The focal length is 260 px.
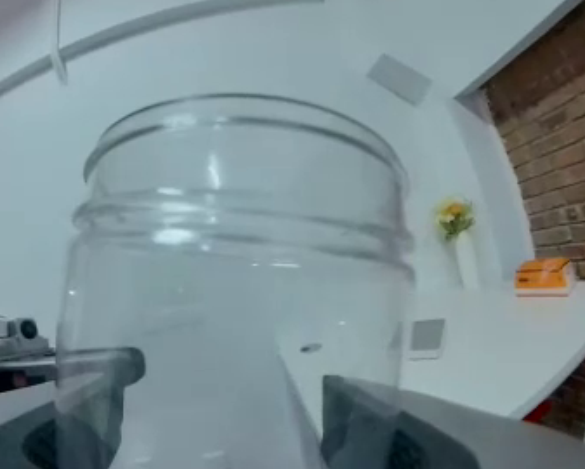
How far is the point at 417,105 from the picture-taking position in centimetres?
100.9

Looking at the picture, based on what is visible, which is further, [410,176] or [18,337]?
[410,176]

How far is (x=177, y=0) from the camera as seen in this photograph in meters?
0.822

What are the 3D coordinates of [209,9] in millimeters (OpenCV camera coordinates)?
(-294, -972, 887)

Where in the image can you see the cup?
(235, 317)

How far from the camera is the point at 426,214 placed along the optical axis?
0.979m

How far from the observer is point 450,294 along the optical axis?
0.889 metres

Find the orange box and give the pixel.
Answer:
(544, 275)

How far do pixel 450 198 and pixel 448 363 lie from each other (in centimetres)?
56.5

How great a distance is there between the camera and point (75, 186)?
2.330 ft

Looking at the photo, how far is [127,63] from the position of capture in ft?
2.633

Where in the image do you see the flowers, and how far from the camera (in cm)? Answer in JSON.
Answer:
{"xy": [453, 219], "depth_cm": 84.3}

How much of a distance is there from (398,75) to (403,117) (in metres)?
0.161

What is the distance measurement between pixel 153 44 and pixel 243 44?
0.374 meters

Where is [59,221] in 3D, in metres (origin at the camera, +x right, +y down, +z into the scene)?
(-0.803, -0.053, 0.684)

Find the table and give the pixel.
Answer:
(530, 334)

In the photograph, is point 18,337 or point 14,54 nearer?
point 18,337

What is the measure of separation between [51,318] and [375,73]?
1.522 meters

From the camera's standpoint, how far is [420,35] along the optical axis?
87.9 centimetres

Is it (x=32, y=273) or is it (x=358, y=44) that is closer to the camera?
(x=32, y=273)

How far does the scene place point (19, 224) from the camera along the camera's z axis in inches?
25.19
